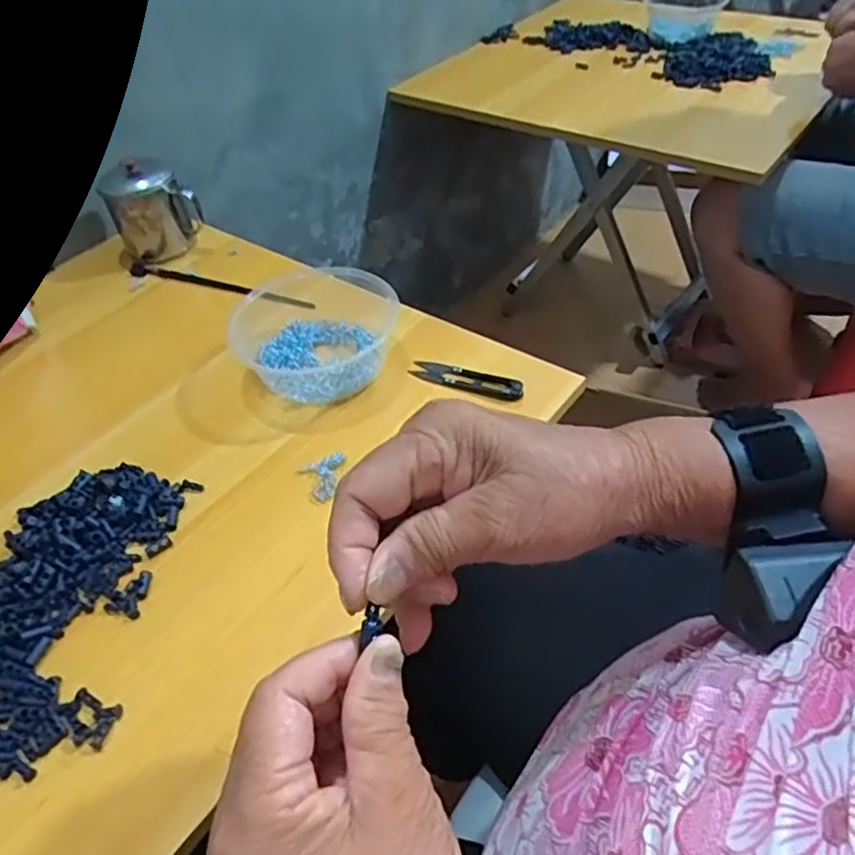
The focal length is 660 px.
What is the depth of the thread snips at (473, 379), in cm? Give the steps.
Edges: (409, 371), (523, 396)
Actual size across the line of sight: about 9.9 cm
Size in the image = sqrt((523 - 409)^2 + (396 - 371)^2) = 117 px
Depth = focal length * actual size / size in the image = 660 * 9.9 / 117 = 55.8 cm
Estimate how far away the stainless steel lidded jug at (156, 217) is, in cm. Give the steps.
Edges: (128, 157), (177, 258)
Actual size across the line of sight: about 12.5 cm
Size in the image = sqrt((177 - 128)^2 + (258 - 157)^2) = 112 px
Depth = focal length * actual size / size in the image = 660 * 12.5 / 112 = 73.7 cm
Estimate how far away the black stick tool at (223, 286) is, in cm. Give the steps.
Edges: (129, 268), (312, 303)
Actual size across the line of sight: about 19.7 cm
Size in the image = sqrt((312 - 129)^2 + (303 - 268)^2) = 186 px
Depth = focal length * actual size / size in the image = 660 * 19.7 / 186 = 69.9 cm
